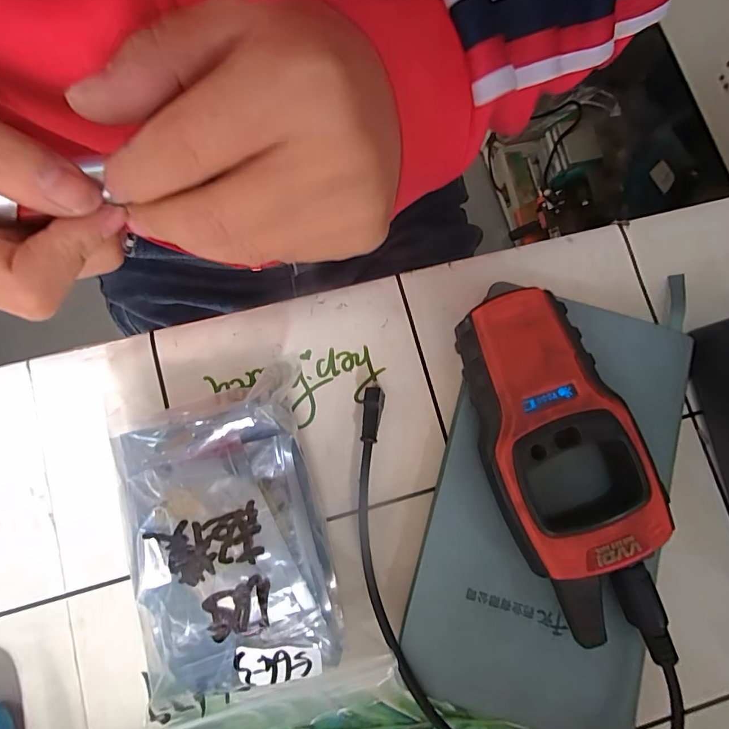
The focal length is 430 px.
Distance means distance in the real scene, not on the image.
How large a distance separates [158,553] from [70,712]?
9.0 centimetres

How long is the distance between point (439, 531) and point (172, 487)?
10.5cm

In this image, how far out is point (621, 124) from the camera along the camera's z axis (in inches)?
35.30

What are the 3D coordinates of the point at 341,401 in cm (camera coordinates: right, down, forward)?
(-1.1, 1.8, 20.1)

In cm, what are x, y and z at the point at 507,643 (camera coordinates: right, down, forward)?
(5.7, 11.2, 17.0)

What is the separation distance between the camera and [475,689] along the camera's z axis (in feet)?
0.54

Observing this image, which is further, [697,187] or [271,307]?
[697,187]

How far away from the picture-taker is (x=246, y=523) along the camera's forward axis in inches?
5.79

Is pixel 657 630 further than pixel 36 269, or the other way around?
pixel 657 630

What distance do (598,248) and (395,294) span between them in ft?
0.36

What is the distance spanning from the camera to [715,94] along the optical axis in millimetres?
508

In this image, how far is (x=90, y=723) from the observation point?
0.546 feet

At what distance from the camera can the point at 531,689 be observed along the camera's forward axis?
166 mm

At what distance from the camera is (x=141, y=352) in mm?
197

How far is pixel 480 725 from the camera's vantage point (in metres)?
0.17

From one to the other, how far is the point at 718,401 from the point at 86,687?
0.988 ft

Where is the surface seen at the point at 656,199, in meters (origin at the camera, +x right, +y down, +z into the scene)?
(0.544, -0.306, 0.823)

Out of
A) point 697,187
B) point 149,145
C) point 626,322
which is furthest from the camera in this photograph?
point 697,187

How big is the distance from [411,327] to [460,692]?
0.15 meters

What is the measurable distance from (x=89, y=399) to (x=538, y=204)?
0.94 metres

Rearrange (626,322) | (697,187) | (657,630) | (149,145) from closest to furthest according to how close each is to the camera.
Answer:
(149,145), (657,630), (626,322), (697,187)

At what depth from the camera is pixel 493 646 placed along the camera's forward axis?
0.17 meters

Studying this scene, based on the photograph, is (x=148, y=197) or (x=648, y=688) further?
(x=648, y=688)
